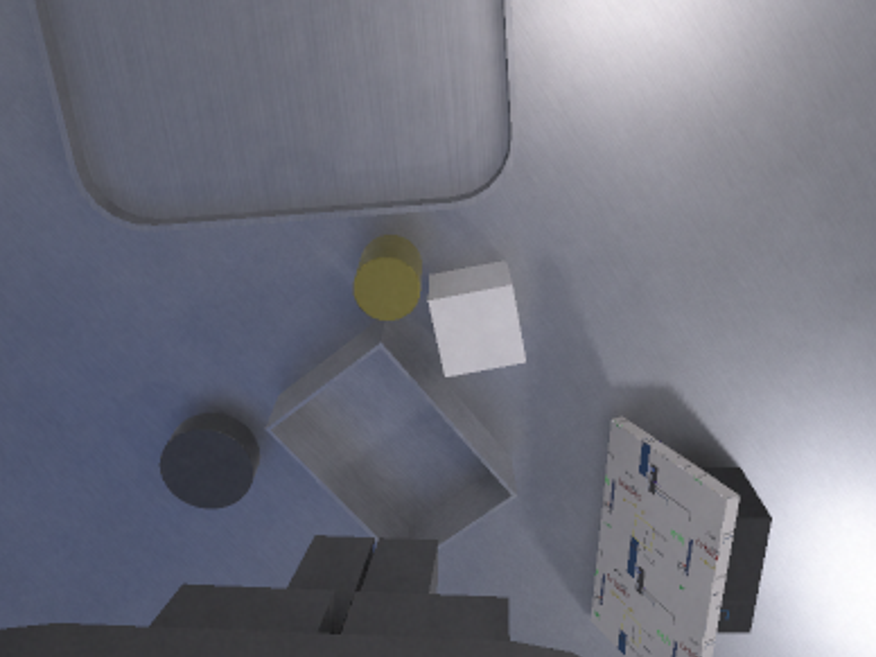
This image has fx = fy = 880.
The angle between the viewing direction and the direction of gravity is 21°.
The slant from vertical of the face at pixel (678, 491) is 26°.
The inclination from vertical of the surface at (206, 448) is 90°.
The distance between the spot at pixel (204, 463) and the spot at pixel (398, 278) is 7.0 inches.
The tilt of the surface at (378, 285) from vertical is 90°.
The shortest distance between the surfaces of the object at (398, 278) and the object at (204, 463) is 4.8 inches.
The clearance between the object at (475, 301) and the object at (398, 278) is 0.2 inches.
